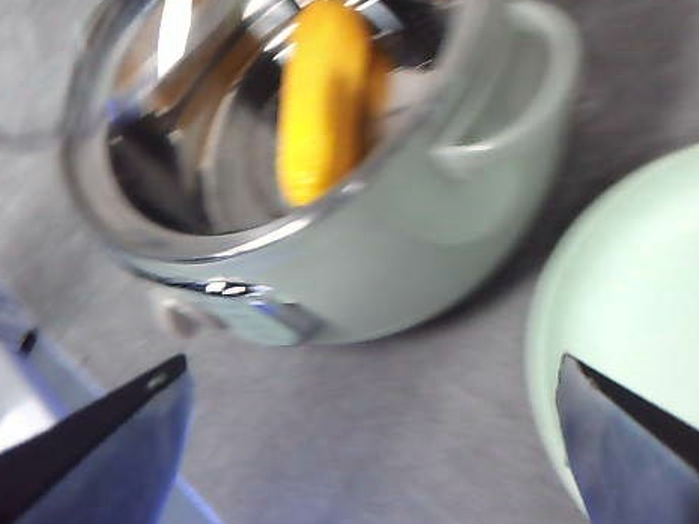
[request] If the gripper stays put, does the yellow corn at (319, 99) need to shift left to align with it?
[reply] nope
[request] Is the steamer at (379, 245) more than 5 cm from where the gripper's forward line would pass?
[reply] nope
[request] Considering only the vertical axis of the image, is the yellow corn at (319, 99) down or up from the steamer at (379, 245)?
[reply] up
